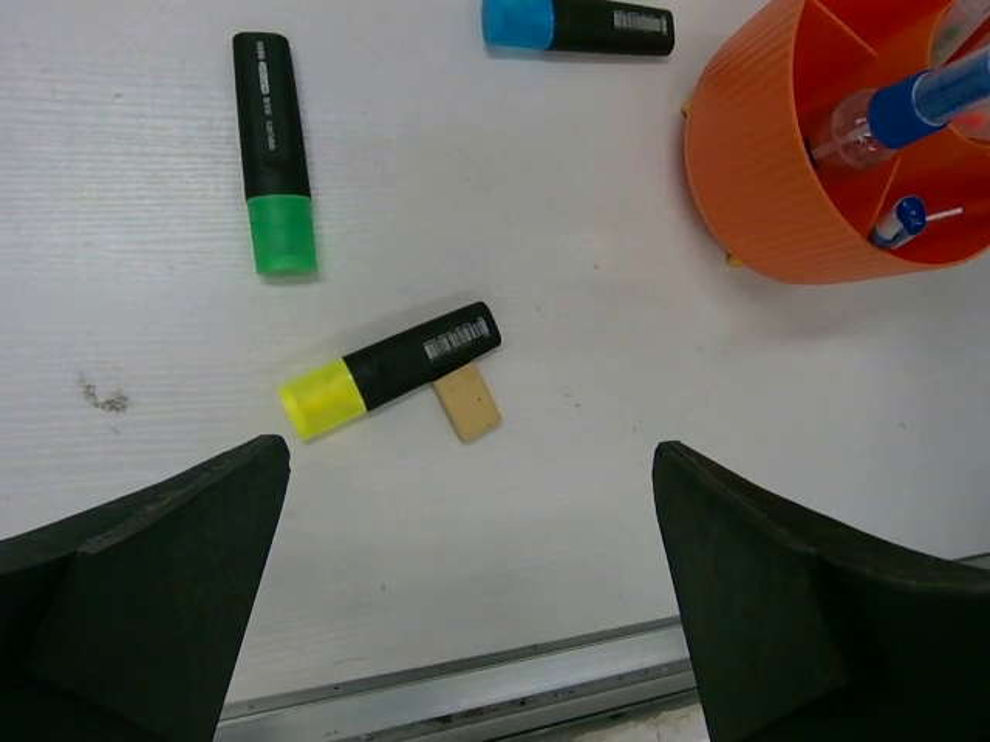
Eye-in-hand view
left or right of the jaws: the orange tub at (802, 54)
Pretty sure it's right.
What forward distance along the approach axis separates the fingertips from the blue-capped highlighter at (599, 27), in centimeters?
About 24.7 cm, forward only.
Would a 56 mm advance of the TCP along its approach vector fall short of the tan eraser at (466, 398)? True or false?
True
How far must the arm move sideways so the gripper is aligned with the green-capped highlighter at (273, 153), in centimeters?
8.8 cm to the left, more or less.
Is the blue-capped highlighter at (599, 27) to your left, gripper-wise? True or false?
False
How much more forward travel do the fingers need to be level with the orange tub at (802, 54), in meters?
0.191 m from the fingertips.
